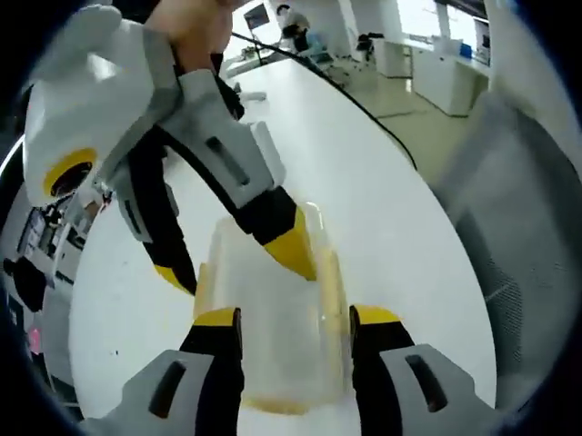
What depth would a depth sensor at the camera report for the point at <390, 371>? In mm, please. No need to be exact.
43 mm, roughly.
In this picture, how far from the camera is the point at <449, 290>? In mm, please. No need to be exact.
Somewhere near 150 mm.
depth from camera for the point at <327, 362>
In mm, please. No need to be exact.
148 mm from the camera.
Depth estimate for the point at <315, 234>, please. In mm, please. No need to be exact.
The point at <315, 234> sits about 230 mm away.
